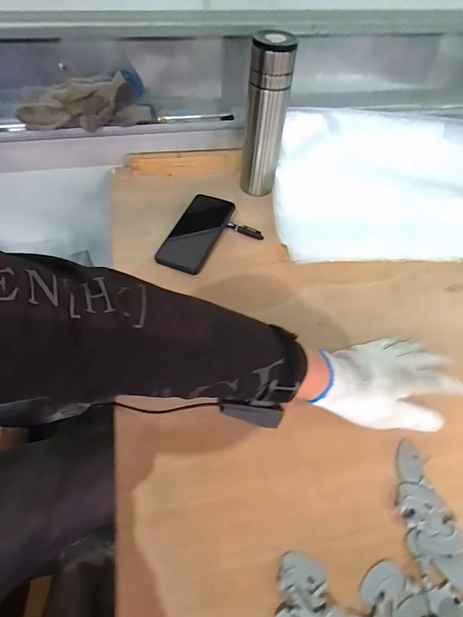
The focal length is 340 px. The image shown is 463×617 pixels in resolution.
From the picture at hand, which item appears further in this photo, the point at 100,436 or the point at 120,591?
the point at 100,436

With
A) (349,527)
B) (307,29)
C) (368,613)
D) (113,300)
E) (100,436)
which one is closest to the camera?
(113,300)

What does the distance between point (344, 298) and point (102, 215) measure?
0.514 meters

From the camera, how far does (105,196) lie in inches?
26.80

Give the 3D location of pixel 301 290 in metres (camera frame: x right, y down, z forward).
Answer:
(0.105, -0.027, 0.509)

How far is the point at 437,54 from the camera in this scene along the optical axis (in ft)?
2.558

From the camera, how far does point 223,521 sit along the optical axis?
337 mm

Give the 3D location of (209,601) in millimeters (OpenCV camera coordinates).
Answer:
(-20, 260, 301)

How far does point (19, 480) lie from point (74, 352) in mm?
314

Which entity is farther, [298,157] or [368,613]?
[298,157]

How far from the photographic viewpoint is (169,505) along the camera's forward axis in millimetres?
342

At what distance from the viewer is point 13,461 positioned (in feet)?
1.401

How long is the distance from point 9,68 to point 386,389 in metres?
0.685

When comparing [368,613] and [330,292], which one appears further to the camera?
[330,292]

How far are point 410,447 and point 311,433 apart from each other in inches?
4.37

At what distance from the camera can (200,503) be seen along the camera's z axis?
1.130 ft

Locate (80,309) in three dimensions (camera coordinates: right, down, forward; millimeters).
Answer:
(-95, 0, 214)

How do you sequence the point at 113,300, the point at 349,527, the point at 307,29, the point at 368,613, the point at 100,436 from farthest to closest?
the point at 307,29, the point at 100,436, the point at 349,527, the point at 368,613, the point at 113,300

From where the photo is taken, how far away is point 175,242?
2.691 ft

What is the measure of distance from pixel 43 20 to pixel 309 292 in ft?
1.729

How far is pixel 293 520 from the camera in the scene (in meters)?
0.338

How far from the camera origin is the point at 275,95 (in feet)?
1.710

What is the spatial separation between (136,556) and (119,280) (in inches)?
10.29
